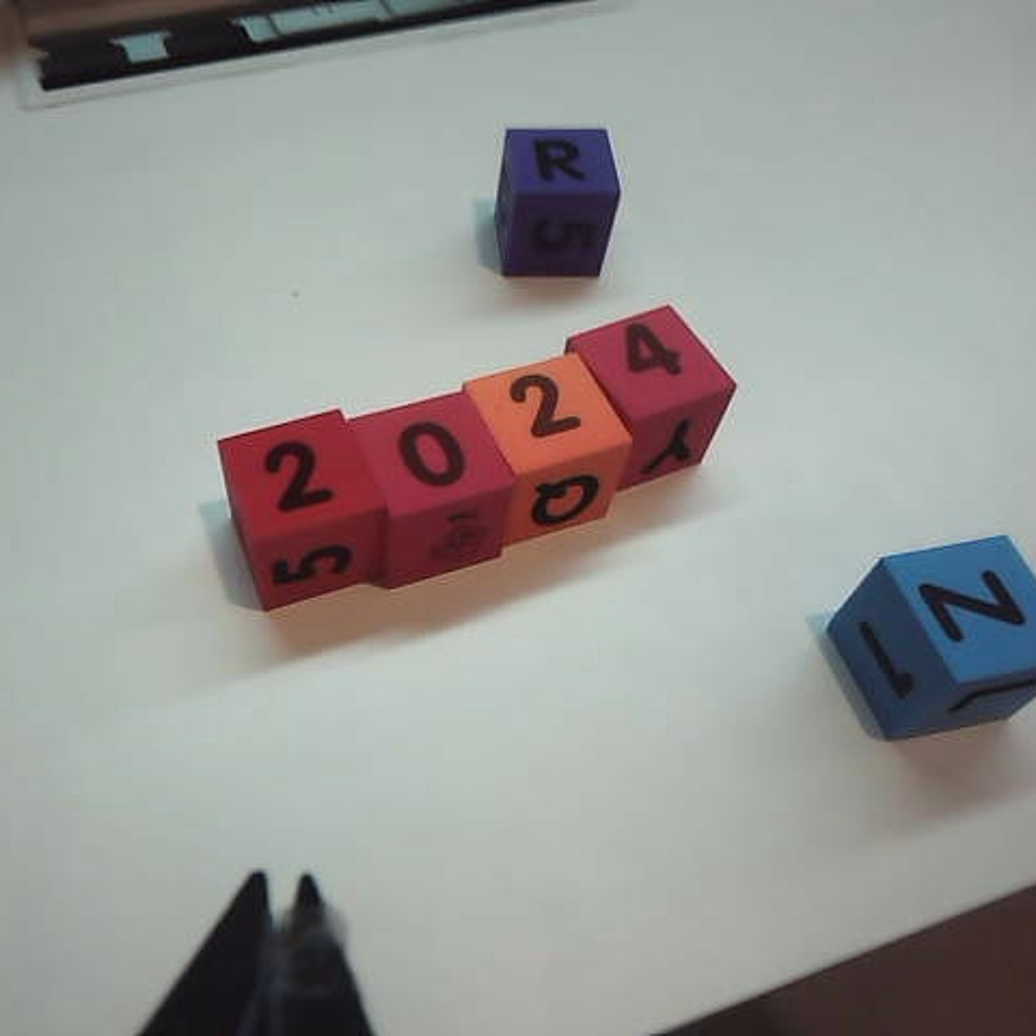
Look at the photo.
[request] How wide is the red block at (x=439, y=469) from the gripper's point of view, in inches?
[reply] 1.9
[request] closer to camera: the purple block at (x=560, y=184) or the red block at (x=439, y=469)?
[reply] red block
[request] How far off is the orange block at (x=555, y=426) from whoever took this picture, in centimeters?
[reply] 37.9
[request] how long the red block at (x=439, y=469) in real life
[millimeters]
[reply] 69
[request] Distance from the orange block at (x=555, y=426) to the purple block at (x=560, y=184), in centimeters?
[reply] 14.9
